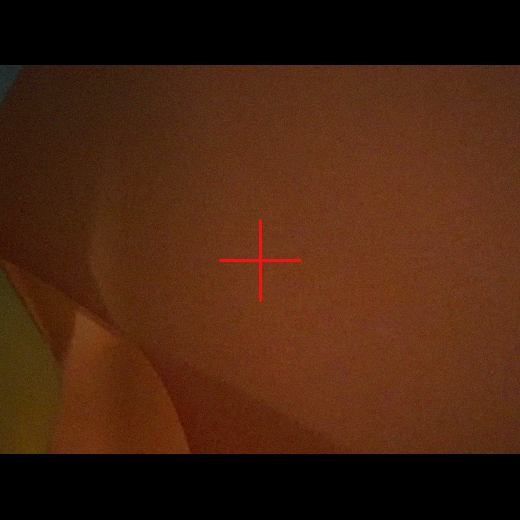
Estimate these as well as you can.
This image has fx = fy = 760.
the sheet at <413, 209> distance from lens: 92 millimeters
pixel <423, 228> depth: 91 millimeters
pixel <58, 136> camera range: 111 millimeters
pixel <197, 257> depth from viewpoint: 100 millimeters
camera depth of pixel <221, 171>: 101 millimeters
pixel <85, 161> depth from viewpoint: 109 millimeters
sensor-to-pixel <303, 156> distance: 98 millimeters
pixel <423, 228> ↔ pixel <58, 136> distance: 54 millimeters
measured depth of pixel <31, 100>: 114 millimeters
